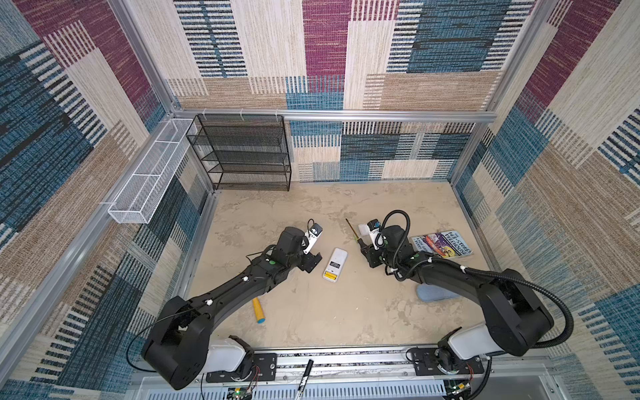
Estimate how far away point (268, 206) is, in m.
1.151
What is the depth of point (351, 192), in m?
1.204
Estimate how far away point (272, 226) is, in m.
1.079
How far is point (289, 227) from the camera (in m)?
0.698
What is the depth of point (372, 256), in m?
0.815
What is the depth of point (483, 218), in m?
1.058
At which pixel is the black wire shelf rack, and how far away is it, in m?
(237, 152), 1.130 m
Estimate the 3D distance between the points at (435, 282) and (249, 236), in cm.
73.0
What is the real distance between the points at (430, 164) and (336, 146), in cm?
46.4
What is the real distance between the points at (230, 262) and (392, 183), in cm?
81.1
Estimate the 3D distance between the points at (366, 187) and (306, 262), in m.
0.591
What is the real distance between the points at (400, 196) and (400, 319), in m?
0.562
